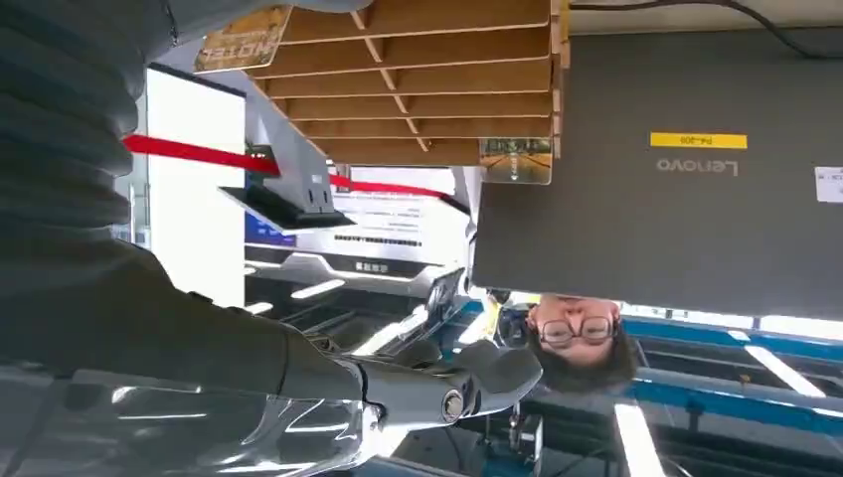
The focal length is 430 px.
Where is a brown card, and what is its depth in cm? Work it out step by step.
Position in the image: (516, 159)
Edge pixels: (480, 161), (552, 161)
Size in pixels = 552 - 480 = 72 px
Physical size ≈ 5.4 cm
Depth = focal length × physical size / size in pixels = 430 × 5.4 / 72 = 32.2 cm
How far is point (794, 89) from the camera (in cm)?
35.7
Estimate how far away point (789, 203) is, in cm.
33.7
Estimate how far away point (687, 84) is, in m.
0.378
